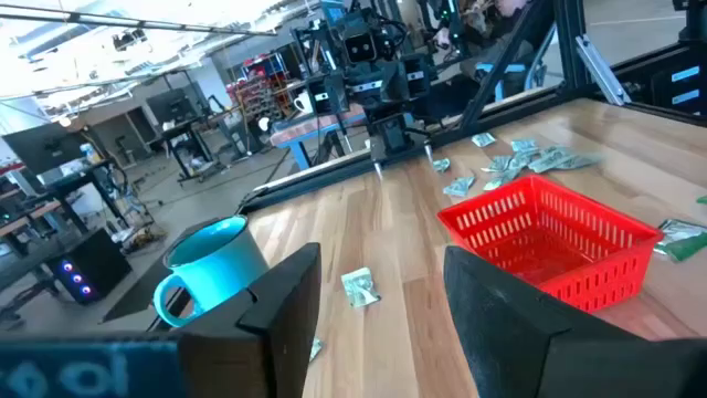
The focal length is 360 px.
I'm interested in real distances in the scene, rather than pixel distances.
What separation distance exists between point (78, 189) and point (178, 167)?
117.1 cm

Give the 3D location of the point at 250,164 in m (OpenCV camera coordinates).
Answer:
(-1.289, -0.461, 4.353)

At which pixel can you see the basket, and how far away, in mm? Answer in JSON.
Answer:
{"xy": [548, 234], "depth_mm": 361}

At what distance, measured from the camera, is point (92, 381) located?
3.6 cm

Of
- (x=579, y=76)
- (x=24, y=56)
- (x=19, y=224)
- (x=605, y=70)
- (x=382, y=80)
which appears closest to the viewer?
(x=382, y=80)

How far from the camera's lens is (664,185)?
0.360 m

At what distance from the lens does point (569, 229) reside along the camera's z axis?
331mm

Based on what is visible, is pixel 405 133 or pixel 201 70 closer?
pixel 405 133

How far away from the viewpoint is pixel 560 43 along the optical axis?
644mm

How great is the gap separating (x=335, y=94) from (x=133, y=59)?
14.530ft

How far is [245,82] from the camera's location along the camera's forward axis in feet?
14.047

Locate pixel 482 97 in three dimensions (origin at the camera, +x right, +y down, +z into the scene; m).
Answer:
(0.249, -0.206, 0.704)

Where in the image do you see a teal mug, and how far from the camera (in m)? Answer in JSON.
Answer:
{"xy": [215, 265], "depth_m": 0.411}

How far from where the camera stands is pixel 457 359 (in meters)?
0.278

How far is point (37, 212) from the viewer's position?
2.902 metres

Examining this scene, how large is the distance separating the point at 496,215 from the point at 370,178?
1.156 ft

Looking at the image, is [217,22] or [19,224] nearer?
[19,224]

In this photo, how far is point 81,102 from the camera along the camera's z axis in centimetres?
392.3

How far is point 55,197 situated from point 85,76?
1.608 m
